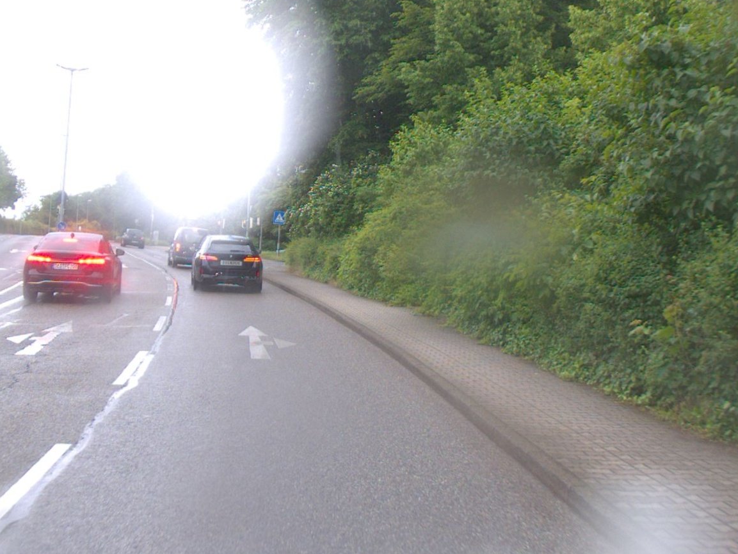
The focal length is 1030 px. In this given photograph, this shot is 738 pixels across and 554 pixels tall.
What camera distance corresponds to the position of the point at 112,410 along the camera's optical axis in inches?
352

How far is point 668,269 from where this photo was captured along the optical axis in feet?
31.8

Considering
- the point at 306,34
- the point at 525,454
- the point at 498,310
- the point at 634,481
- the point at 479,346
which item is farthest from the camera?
the point at 306,34

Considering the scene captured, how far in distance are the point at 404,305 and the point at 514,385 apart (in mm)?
12140

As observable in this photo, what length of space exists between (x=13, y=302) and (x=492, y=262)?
10996 millimetres

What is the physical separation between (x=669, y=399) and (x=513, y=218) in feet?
19.3

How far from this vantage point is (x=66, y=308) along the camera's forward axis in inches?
797

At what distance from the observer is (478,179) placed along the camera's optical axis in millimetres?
15731

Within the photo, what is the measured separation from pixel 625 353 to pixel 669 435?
2.47 metres

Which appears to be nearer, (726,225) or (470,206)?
(726,225)

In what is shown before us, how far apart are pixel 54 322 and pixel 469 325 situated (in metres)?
6.89

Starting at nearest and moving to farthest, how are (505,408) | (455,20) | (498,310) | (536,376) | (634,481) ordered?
(634,481) < (505,408) < (536,376) < (498,310) < (455,20)

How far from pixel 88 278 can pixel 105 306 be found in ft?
2.10

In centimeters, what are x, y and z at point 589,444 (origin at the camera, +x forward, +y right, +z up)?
(742, 156, -113)

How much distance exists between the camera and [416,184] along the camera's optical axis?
1123 inches

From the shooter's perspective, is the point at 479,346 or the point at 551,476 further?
the point at 479,346

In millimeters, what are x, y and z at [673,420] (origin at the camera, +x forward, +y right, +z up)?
(8515, 2480, -1108)

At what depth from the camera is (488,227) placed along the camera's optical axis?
15.6m

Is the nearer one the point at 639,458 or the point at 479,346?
the point at 639,458

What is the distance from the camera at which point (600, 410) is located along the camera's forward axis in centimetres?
909

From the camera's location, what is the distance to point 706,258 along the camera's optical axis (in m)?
8.34

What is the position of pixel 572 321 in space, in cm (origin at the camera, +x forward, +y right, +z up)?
(1230, 241, -50)

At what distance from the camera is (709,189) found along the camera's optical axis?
9.37 metres
